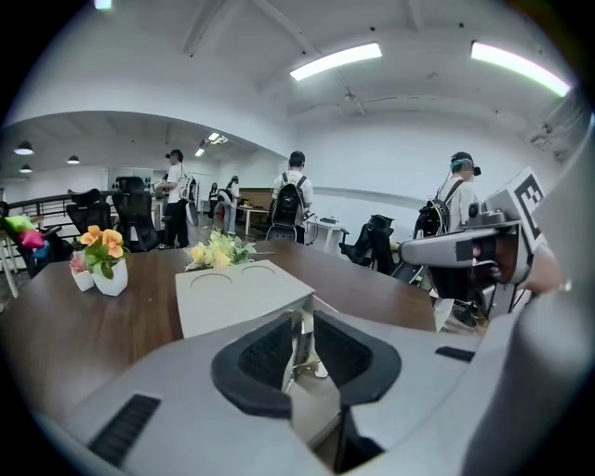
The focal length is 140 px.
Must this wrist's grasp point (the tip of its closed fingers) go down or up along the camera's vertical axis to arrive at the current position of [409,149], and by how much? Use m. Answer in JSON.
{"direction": "up", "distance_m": 1.519}

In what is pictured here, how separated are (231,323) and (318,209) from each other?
2.957 meters

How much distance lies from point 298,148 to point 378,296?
3.458 metres

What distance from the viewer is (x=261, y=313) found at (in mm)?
196

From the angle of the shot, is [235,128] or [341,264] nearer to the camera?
[341,264]

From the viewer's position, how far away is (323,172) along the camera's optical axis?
2661mm

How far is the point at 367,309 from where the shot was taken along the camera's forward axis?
313 mm

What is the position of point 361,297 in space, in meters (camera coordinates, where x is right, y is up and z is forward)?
(0.174, -0.163, 0.361)

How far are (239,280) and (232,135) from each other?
285.0cm

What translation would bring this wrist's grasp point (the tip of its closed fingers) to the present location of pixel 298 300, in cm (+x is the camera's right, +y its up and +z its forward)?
(-0.9, -6.2, 14.4)

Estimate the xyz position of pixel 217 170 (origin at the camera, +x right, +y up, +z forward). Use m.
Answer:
(-3.490, 2.964, 5.079)

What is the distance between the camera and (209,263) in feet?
1.036

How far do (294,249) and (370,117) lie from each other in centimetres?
292.4

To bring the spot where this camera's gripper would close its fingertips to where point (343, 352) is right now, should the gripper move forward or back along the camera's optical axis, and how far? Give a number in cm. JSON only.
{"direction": "back", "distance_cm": 4.4}

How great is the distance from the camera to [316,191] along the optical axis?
292.7 cm

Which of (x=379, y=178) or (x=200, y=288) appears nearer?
(x=200, y=288)

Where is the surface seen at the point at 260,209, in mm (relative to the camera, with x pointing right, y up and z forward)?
(-1084, 862, 3797)

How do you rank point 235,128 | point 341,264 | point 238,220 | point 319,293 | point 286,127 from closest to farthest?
point 319,293 < point 341,264 < point 235,128 < point 286,127 < point 238,220

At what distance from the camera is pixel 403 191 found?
6.081 ft

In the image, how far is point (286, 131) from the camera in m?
2.707

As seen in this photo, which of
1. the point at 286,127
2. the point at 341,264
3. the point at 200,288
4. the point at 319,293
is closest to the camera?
the point at 200,288

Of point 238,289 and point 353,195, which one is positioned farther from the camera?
point 353,195

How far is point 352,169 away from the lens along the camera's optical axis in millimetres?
2312

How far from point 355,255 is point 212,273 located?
1976 mm

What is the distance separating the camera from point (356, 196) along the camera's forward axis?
243.7 cm

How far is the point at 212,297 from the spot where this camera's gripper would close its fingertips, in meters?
0.187

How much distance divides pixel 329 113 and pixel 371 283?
10.932 ft
